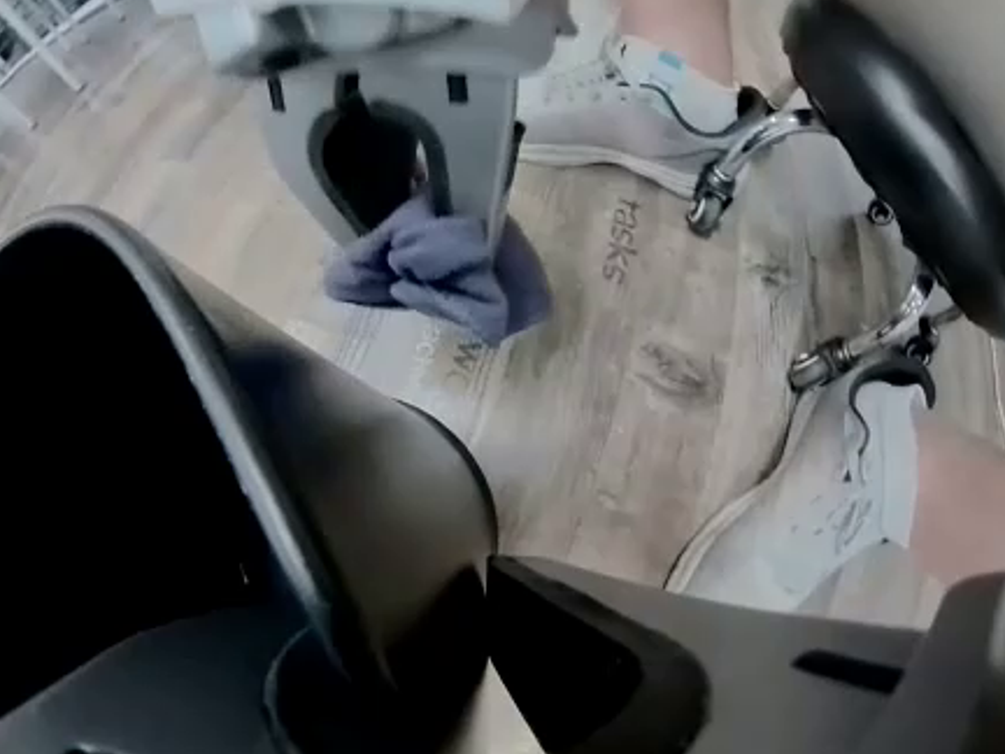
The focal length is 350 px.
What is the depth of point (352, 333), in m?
0.304
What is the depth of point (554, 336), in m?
0.293
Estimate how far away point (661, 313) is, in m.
0.293
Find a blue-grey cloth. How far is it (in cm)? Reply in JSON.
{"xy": [429, 264], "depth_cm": 11.8}
